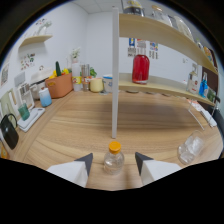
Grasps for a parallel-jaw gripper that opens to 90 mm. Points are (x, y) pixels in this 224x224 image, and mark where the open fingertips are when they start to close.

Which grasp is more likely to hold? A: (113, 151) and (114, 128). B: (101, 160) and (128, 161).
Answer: B

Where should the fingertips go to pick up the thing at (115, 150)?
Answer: [[99, 154], [130, 156]]

